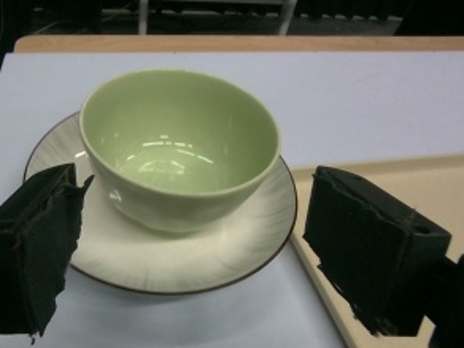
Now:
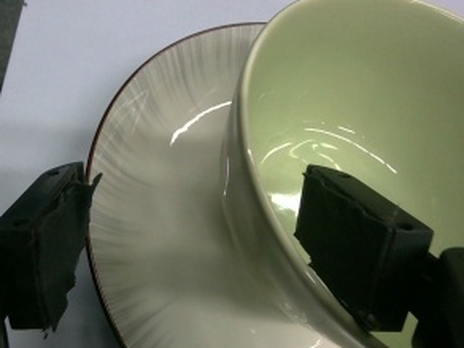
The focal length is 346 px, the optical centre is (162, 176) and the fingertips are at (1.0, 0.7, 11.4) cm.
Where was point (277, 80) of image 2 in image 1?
[109, 127]
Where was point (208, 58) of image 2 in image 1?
[75, 132]
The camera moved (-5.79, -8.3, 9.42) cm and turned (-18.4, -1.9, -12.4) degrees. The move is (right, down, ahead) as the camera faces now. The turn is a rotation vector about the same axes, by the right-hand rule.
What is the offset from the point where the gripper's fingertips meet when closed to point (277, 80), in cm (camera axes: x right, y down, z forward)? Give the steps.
Same point in image 1: (109, 127)
Lens distortion: small
With the camera's turn undone = (109, 127) rotated by (18.4, 1.9, 12.4) degrees = (141, -5)
Shift in x = 141 - 277 = -136 px
Pixels from centre = 141 - 162 = -21 px
Depth = (focal length * move right - pixels from centre * move ahead) / shift = (346 * (-5.79) - (-21) * 9.42) / (-136) = (-2003.34 - (-197.82)) / (-136) = -1805.52 / (-136) = 13.3 cm
Right of the camera = (x - centre x) * depth / focal length = (277 - 162) * 13.3 / 346 = 4.4 cm
Down from the camera = (y - centre y) * depth / focal length = (80 - 176) * 13.3 / 346 = -3.7 cm
From the fingertips = (right, down, depth) - fingertips = (4.4, -3.7, 13.3) - (1.0, 0.7, 11.4) = (3.4, -4.4, 1.9) cm
Would closing now pinch that exact spot? no
